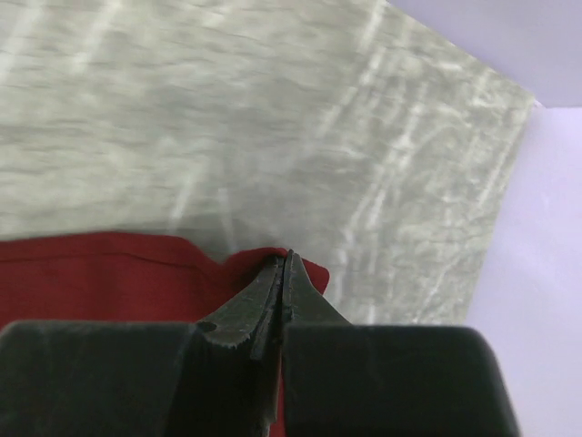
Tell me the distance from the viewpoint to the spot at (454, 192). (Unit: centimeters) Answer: 24.2 cm or so.
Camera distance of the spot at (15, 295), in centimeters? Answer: I'd estimate 12.3 cm.
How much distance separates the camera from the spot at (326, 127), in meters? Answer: 0.176 m or so.
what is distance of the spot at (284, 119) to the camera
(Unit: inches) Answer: Approximately 6.4 in.
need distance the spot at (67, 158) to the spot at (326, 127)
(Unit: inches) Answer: About 4.3 in apart.
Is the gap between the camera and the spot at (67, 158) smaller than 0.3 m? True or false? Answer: True.
